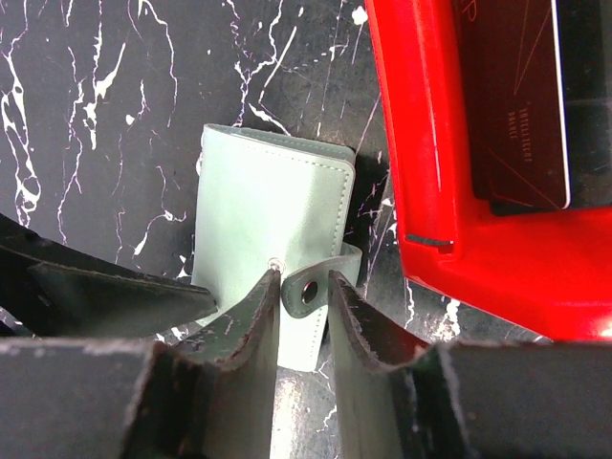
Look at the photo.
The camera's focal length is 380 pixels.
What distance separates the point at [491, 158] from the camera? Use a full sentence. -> The camera is separated from the point at [491, 158] by 12.3cm.
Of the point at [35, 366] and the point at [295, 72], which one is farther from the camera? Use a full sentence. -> In terms of distance to the camera, between the point at [295, 72] and the point at [35, 366] the larger belongs to the point at [295, 72].
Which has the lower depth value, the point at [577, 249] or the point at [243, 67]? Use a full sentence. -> When the point at [577, 249] and the point at [243, 67] are compared by distance to the camera, the closer is the point at [577, 249].
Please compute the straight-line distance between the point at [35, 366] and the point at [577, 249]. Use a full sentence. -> The distance from the point at [35, 366] to the point at [577, 249] is 11.7cm.
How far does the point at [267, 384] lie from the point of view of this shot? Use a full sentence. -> The camera is separated from the point at [267, 384] by 10.3cm.
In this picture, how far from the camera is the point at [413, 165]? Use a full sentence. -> The estimated depth of the point at [413, 165] from the camera is 11.8cm.
